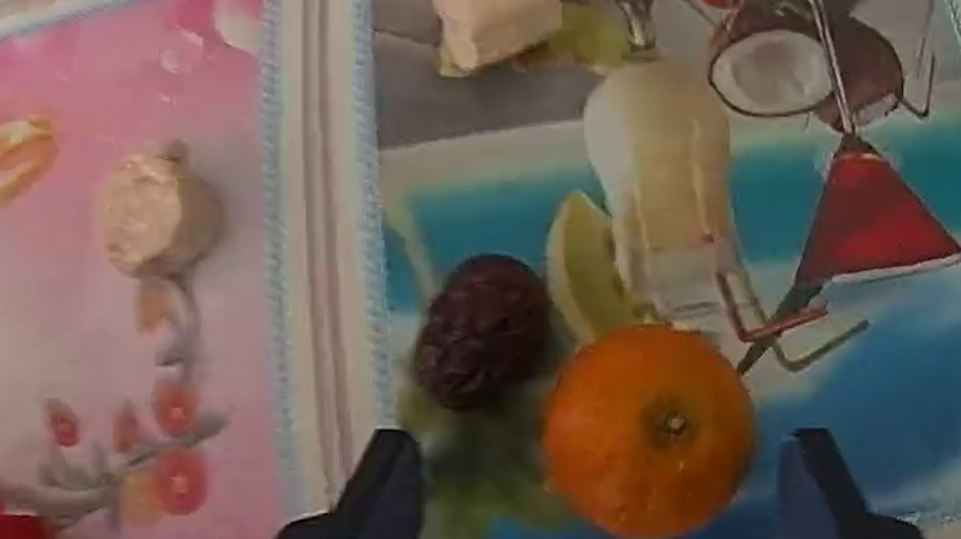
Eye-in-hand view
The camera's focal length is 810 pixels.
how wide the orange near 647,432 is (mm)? I'd put it at 31 millimeters.
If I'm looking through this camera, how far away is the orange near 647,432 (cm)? Estimated at 11.0 centimeters.
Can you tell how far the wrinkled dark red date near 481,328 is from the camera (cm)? Roughly 12.7 centimeters.
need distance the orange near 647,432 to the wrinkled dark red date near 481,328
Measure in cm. 3.3 centimeters or so.
